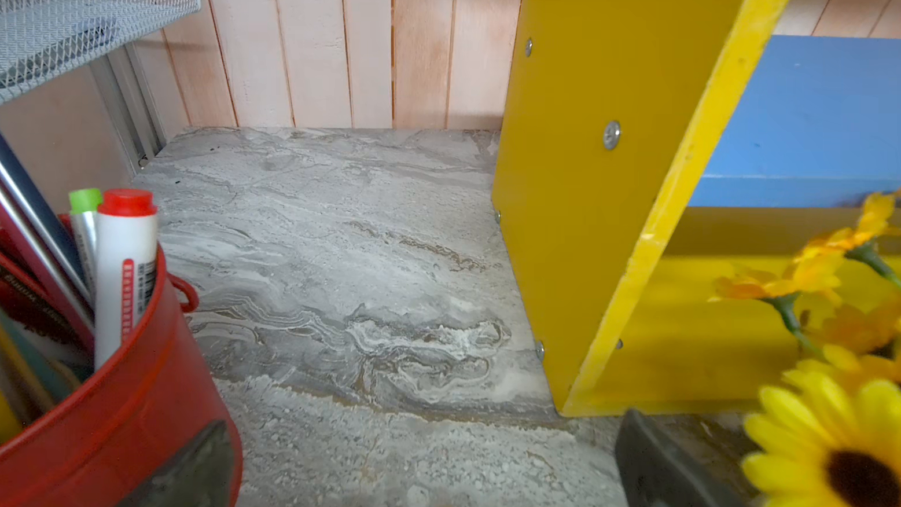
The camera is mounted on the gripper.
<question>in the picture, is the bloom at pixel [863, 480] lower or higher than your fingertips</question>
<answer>lower</answer>
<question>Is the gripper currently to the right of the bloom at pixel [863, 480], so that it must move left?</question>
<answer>no</answer>
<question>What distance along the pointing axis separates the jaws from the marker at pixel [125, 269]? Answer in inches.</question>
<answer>~1.4 inches</answer>
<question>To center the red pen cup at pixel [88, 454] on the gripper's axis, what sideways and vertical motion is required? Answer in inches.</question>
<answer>left: 3.4 inches; down: 0.4 inches</answer>
